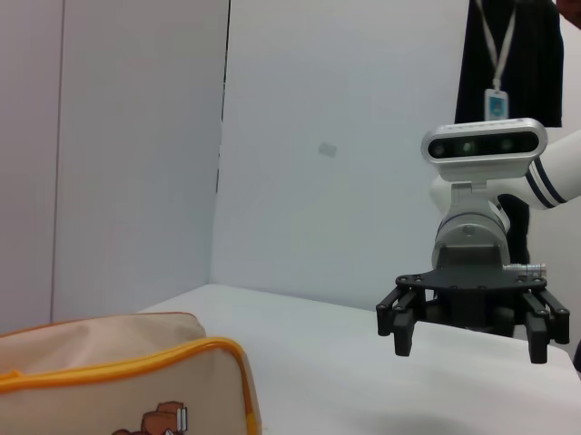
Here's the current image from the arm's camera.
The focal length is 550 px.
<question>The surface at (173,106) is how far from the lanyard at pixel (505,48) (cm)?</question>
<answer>52.3 cm</answer>
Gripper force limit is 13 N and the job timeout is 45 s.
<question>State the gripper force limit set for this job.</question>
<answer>The gripper force limit is 13 N.</answer>
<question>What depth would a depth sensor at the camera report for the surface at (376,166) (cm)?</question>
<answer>92.8 cm</answer>
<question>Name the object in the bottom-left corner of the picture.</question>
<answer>a beige bag with orange trim</answer>
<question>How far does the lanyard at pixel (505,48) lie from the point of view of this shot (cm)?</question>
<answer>87.1 cm</answer>
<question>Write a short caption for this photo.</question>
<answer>Robot arm over a white table beside a bag</answer>
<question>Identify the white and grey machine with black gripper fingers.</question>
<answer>It is a robot arm with a gripper on its end.</answer>
